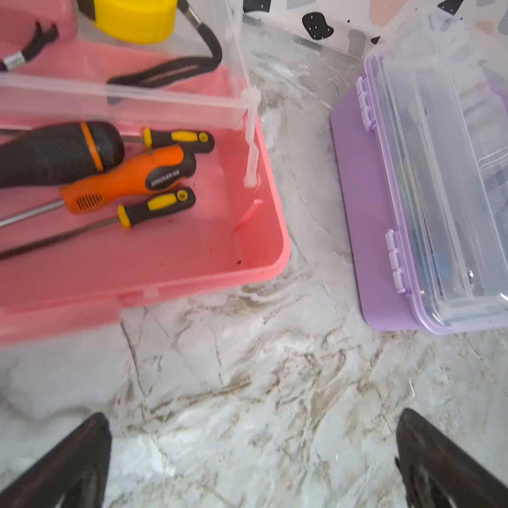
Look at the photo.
(1) Where is the hinge at (367,115) relative to my fingertips, in my own frame?
Solution: Go 11.1 cm to the right, 8.4 cm up and 24.8 cm forward.
(2) can u tell if the pink toolbox at (203,237) is left or right of gripper
Solution: That's left.
(3) Estimate how much forward motion is left before the fingertips come level with the pink toolbox at (203,237).
Solution: The pink toolbox at (203,237) is 16.5 cm ahead.
